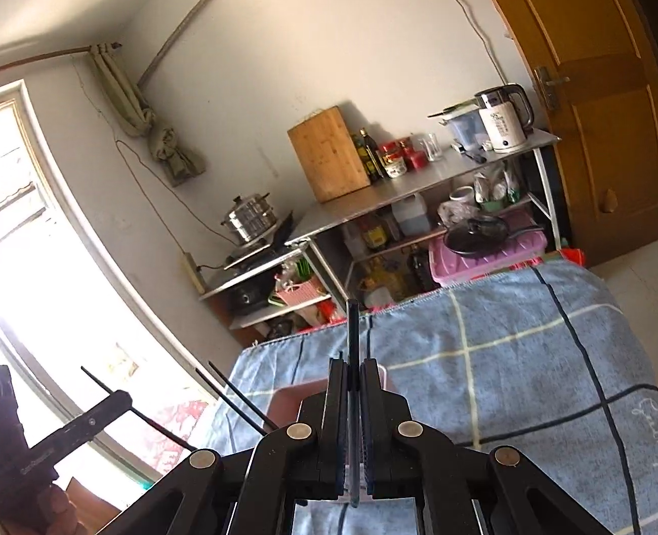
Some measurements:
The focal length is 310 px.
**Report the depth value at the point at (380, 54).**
around 124.5 centimeters

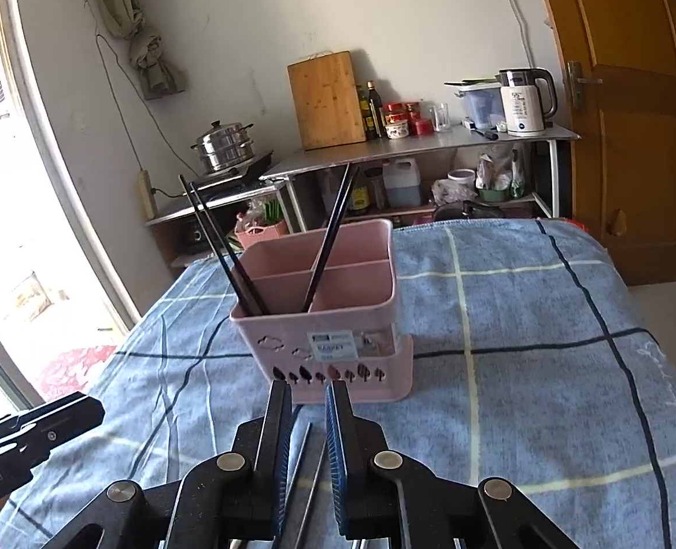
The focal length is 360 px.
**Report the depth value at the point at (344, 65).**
around 140.3 centimeters

